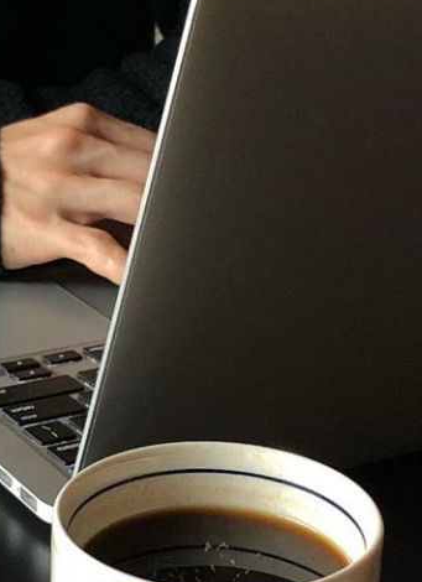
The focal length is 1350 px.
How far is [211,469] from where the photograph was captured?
0.45 meters

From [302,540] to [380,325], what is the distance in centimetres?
19

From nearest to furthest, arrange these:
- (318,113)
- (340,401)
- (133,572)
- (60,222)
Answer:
1. (133,572)
2. (318,113)
3. (340,401)
4. (60,222)

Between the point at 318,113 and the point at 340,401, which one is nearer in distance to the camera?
the point at 318,113

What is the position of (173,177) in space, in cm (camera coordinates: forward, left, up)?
(50, 1, 4)

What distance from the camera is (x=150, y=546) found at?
0.44 meters

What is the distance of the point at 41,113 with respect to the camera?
1149 mm

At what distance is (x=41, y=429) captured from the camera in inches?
26.1

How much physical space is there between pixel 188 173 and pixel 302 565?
16cm

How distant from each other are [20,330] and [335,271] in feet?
0.98

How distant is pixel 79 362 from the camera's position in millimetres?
752

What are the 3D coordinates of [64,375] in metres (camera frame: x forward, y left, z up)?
(0.73, 0.08, -0.05)

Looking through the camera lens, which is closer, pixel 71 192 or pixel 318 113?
pixel 318 113

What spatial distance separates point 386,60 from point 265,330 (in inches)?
4.9

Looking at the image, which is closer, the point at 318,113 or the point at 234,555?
the point at 234,555

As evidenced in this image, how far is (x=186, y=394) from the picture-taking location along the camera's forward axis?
58cm

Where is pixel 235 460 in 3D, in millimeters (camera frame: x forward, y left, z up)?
(450, -8, -56)

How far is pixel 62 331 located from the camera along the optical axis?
81 cm

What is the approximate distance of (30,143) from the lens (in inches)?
38.0

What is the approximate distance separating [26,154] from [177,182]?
469 mm

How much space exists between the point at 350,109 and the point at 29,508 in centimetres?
24

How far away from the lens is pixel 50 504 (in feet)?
1.96

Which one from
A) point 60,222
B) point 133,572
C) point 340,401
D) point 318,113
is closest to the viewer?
point 133,572
